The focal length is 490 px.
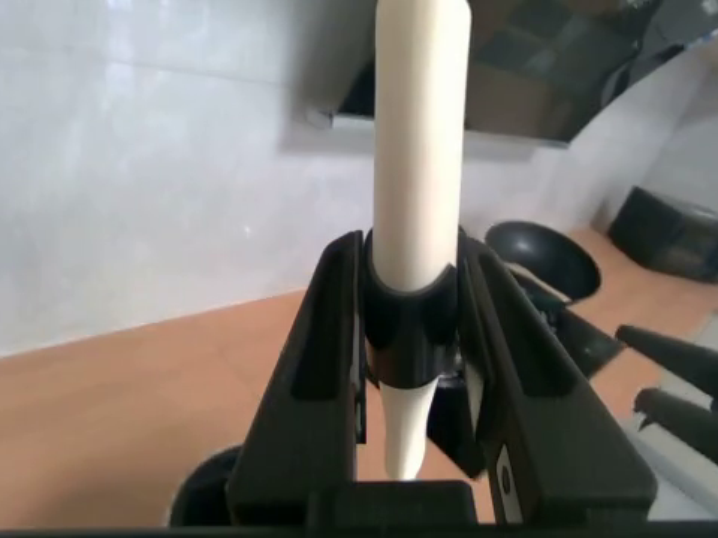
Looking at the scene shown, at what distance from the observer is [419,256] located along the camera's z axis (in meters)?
0.10

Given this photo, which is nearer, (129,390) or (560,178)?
(129,390)

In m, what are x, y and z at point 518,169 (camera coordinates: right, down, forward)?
(0.431, -0.269, 1.307)

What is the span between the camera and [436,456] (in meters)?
0.72

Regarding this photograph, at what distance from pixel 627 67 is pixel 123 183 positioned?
3.435 feet

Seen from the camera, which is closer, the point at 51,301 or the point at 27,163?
the point at 27,163

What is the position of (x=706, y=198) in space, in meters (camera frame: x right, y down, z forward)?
(1.558, -0.319, 2.121)

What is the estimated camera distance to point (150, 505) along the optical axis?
1.757 ft

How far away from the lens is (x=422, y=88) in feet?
0.27

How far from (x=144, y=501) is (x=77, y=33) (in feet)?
1.67

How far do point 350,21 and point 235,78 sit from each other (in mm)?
207

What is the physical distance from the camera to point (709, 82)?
2030mm

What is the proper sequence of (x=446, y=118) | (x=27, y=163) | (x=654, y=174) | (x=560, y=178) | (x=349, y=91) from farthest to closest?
(x=654, y=174) → (x=560, y=178) → (x=349, y=91) → (x=27, y=163) → (x=446, y=118)

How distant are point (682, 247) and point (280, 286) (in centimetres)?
160.5

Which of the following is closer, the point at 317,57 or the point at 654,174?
the point at 317,57

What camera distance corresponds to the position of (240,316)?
2.924 ft

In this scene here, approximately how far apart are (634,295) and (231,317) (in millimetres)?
1296

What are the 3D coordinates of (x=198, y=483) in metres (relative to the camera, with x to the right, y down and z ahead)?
(-0.117, 0.156, 0.355)

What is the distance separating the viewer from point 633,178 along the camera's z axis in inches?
82.10

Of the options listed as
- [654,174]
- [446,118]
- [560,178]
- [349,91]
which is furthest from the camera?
[654,174]

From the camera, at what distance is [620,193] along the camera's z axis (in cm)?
207.3

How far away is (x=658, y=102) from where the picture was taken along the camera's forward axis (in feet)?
5.80

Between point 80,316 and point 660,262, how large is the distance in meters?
1.89
